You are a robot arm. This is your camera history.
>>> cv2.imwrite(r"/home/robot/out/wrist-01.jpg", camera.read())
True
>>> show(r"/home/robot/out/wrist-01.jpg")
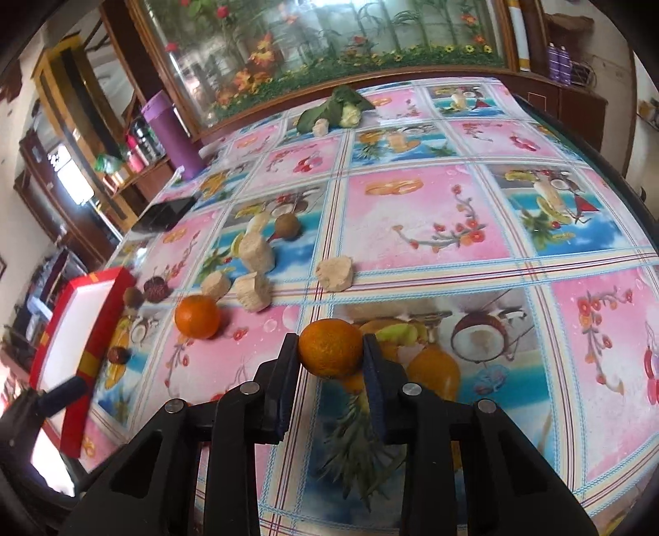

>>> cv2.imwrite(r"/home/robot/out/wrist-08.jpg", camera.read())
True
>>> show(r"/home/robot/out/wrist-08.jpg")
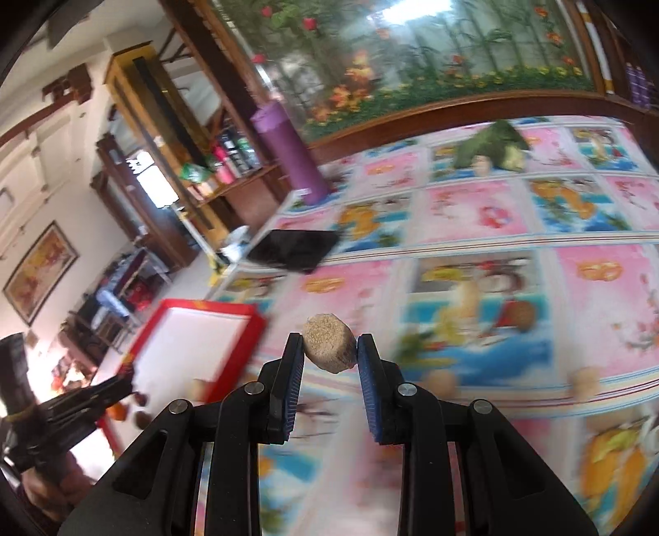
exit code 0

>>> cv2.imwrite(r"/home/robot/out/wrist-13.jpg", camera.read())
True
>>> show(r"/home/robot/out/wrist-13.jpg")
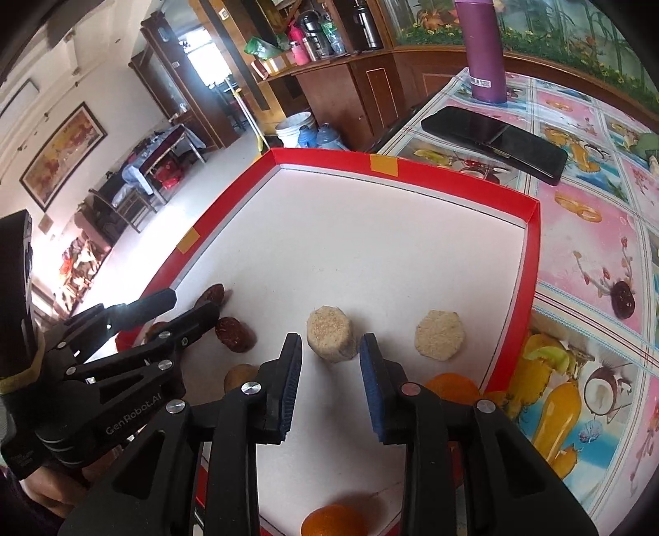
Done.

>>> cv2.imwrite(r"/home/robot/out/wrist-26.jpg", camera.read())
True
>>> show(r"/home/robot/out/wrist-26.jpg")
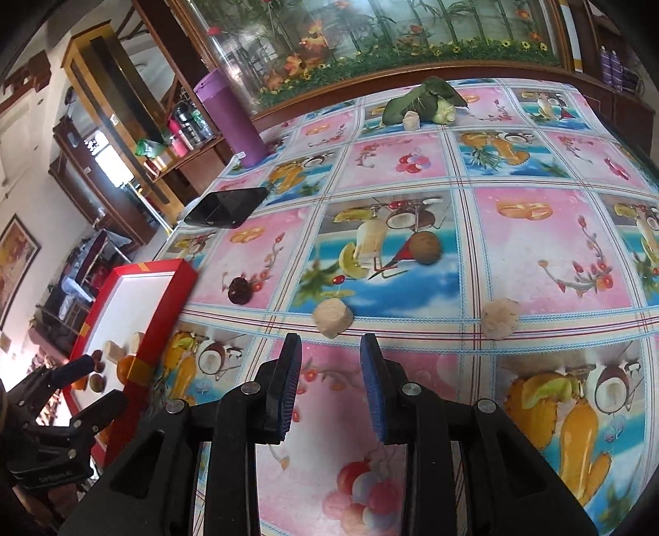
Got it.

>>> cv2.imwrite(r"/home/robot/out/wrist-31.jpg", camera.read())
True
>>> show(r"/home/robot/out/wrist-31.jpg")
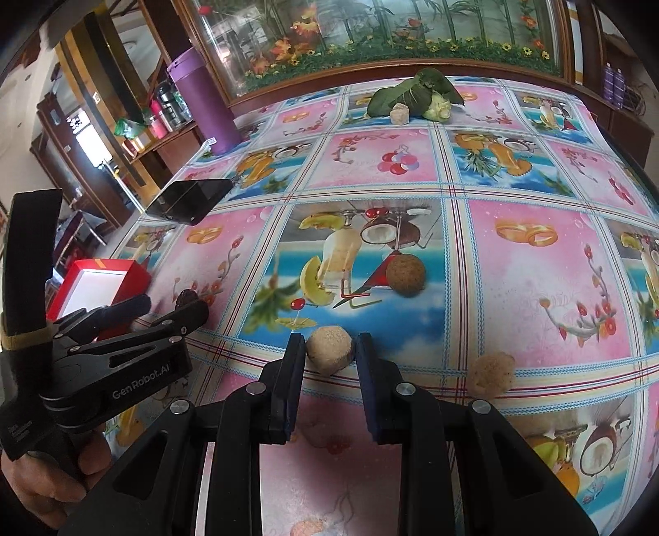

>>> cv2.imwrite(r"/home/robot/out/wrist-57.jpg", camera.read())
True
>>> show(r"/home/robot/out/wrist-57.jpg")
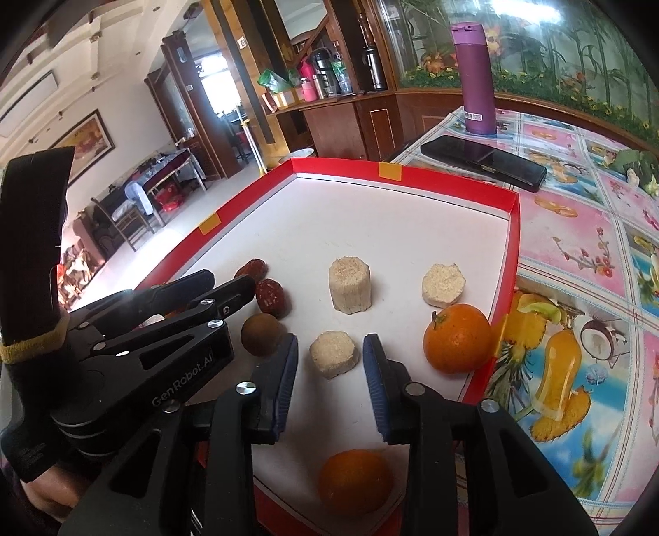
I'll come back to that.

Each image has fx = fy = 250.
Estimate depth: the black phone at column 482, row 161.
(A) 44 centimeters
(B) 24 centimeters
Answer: (B)
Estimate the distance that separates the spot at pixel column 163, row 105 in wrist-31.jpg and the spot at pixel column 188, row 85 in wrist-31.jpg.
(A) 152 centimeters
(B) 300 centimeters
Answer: (A)
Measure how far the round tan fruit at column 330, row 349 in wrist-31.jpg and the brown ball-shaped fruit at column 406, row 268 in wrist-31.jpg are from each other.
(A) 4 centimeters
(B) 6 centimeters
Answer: (B)
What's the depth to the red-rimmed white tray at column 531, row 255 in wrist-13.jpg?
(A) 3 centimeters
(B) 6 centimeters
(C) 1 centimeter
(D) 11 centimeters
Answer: (D)
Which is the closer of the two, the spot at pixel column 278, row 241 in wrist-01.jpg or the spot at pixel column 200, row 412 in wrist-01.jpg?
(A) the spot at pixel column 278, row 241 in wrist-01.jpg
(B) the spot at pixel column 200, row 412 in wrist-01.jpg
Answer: (B)
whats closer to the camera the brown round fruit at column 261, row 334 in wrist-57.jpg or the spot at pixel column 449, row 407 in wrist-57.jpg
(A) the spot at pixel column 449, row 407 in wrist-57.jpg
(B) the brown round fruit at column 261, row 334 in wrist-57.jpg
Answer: (A)
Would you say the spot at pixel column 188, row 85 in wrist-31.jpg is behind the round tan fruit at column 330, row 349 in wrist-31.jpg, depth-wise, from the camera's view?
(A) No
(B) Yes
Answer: (B)
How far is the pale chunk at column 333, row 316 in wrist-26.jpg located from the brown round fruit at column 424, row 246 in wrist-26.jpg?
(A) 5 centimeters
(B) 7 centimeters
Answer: (B)
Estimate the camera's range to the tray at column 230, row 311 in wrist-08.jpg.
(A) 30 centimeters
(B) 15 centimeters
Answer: (A)
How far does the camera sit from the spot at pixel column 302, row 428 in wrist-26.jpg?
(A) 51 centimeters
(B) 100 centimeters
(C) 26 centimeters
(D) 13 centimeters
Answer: (D)
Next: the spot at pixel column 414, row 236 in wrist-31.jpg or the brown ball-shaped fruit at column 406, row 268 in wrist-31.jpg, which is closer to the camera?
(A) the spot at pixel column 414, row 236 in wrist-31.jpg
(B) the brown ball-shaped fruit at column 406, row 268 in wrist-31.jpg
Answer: (B)
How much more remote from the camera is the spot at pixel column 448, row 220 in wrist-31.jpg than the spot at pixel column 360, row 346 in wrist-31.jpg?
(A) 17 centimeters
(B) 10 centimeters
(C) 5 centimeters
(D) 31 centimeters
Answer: (C)
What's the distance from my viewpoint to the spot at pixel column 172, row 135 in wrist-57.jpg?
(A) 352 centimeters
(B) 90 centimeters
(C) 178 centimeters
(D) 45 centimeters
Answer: (A)
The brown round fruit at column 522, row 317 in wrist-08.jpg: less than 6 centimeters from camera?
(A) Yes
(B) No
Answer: (B)
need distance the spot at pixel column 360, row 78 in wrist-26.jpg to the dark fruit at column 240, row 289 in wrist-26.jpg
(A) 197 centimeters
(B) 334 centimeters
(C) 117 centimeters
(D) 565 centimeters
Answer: (C)
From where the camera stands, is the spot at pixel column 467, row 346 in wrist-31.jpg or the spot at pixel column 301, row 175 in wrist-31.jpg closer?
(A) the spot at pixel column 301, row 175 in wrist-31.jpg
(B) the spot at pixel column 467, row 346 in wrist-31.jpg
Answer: (B)
